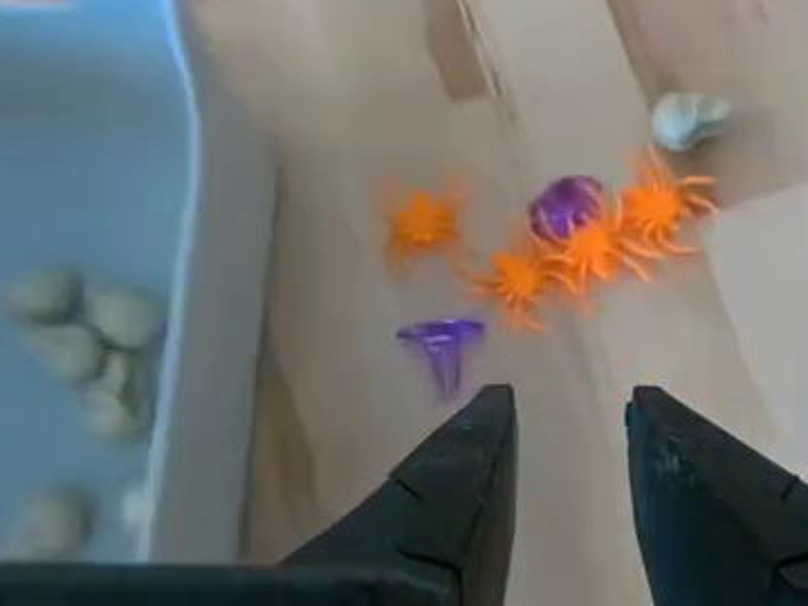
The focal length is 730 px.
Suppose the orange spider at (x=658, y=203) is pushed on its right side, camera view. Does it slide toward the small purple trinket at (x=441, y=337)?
yes
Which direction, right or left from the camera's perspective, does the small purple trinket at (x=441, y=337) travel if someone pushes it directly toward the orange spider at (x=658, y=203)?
right
